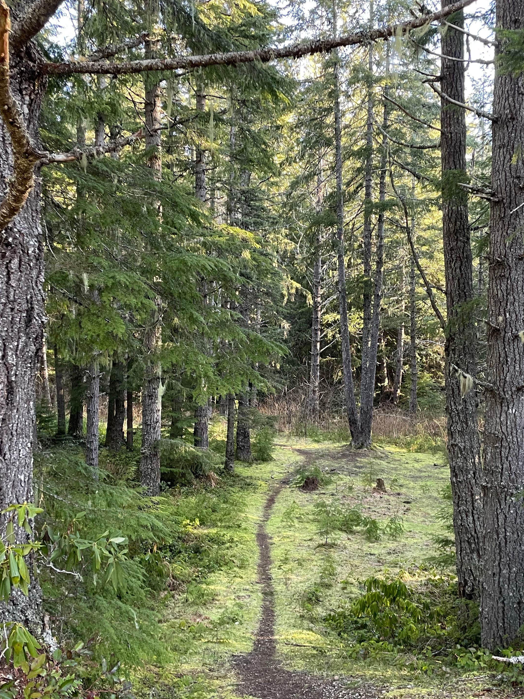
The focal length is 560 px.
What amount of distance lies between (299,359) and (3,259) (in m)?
28.4

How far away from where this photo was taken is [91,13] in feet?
18.2

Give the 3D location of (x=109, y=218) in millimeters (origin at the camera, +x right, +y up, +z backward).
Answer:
(-1371, 1189, -5193)

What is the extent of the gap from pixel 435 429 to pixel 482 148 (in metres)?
11.1

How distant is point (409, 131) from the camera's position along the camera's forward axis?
1922cm

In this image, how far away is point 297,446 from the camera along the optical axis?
2088 cm

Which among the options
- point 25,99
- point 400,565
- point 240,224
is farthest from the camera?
point 240,224

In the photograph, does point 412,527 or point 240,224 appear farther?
point 240,224

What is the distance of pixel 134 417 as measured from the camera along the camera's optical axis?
27142 mm

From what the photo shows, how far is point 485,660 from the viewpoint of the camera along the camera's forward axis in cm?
503

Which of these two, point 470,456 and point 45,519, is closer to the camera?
point 45,519

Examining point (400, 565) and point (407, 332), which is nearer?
point (400, 565)

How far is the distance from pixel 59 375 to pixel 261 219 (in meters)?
8.11

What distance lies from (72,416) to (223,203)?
333 inches

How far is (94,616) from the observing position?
3.48 metres

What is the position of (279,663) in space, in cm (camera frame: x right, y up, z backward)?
(18, -325, -569)

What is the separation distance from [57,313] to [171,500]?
7192 millimetres

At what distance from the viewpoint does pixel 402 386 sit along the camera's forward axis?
31.0m

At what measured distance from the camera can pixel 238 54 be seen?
10.0 ft

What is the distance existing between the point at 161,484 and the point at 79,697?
983 cm

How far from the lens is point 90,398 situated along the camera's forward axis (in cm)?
1088

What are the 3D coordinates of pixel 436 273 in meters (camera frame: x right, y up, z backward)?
(8.07, 3.52, -25.35)

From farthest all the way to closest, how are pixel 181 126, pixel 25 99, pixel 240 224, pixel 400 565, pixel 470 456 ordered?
1. pixel 240 224
2. pixel 181 126
3. pixel 400 565
4. pixel 470 456
5. pixel 25 99
